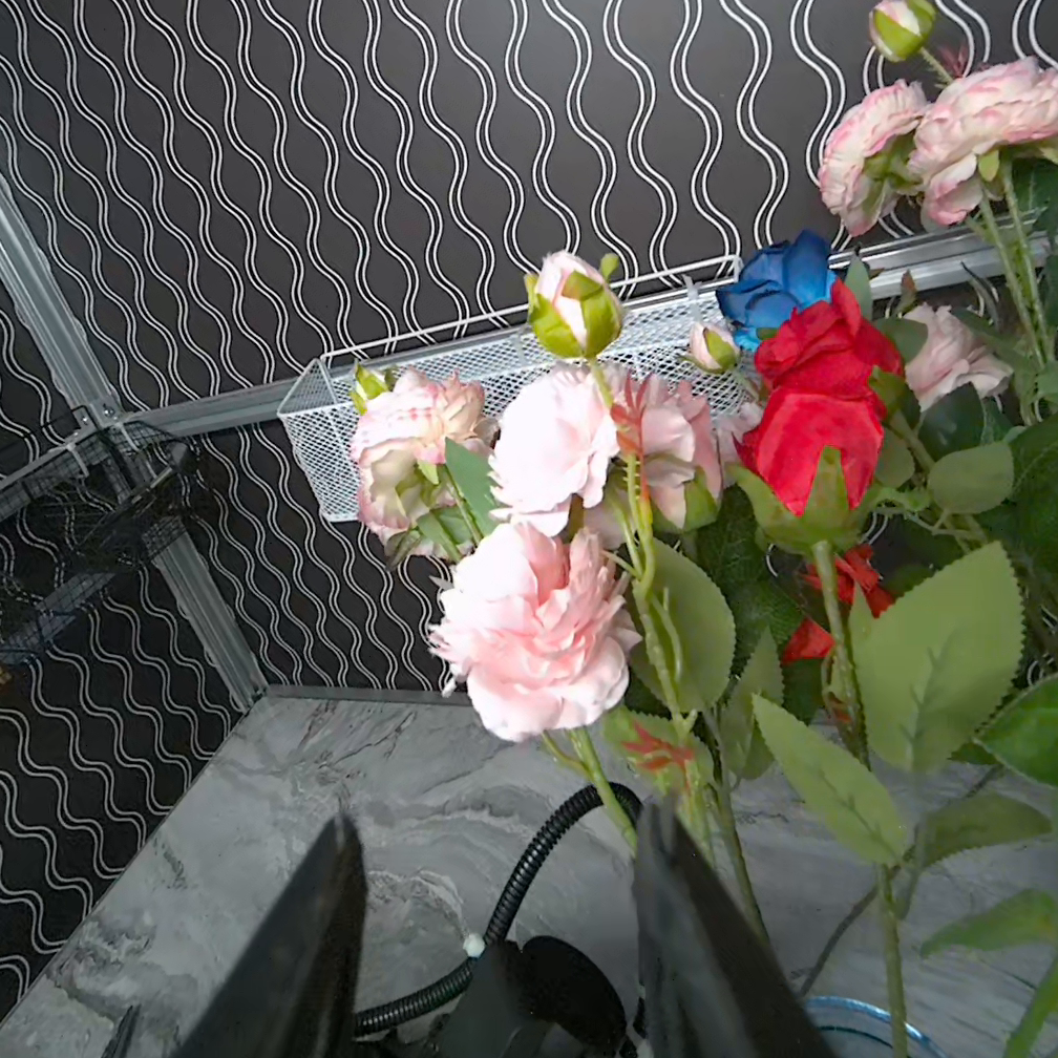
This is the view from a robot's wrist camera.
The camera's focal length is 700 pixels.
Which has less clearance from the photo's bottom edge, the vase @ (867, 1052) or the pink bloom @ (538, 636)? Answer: the vase
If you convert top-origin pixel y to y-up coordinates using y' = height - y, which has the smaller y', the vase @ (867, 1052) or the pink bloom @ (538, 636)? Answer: the vase
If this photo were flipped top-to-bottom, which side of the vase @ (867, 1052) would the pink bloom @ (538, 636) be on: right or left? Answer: left
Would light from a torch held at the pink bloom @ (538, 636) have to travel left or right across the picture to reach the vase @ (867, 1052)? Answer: right
